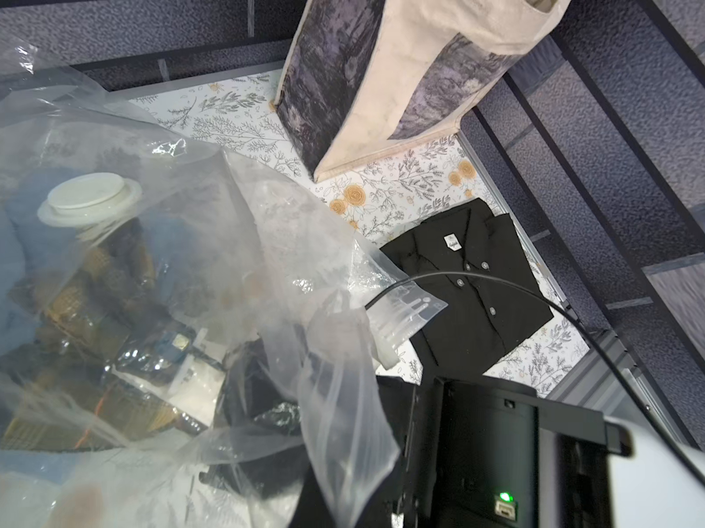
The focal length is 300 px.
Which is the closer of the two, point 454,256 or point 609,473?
point 609,473

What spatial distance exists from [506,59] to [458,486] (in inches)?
16.02

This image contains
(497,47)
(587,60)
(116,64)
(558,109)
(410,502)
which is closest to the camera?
(410,502)

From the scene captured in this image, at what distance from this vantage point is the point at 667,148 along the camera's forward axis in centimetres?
45.9

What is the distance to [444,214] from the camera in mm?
550

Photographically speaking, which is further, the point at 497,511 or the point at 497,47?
the point at 497,47

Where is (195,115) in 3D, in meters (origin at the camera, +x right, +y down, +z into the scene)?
(-0.251, -0.222, 0.455)

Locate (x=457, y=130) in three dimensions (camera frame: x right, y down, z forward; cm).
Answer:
(21.8, -26.5, 64.1)

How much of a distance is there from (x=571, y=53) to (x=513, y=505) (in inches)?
24.77

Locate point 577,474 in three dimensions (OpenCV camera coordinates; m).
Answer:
(0.095, 0.084, 0.133)

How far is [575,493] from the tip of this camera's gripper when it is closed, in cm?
11.2

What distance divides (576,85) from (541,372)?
0.46 meters

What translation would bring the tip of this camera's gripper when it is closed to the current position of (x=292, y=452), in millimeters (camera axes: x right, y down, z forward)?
(-17, 18, 19)

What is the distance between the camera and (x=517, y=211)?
0.68 m

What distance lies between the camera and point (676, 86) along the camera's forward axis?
0.43 metres

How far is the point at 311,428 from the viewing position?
3.41 inches

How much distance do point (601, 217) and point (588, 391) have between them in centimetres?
29.2

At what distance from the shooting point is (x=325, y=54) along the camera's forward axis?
0.41 meters

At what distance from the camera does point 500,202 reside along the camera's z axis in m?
0.64

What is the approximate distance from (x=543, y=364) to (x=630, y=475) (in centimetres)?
47.6

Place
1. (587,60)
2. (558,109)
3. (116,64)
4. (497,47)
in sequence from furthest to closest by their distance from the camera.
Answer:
(558,109)
(587,60)
(116,64)
(497,47)

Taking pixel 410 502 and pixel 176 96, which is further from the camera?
pixel 176 96

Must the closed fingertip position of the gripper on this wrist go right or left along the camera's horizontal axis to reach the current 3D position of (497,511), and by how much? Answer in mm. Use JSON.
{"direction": "right", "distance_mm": 66}

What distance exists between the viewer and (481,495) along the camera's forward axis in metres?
0.13

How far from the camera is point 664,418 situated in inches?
23.20

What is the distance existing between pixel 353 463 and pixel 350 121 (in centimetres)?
40.1

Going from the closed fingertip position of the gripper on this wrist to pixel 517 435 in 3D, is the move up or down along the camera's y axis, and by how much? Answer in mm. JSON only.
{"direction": "down", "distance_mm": 22}
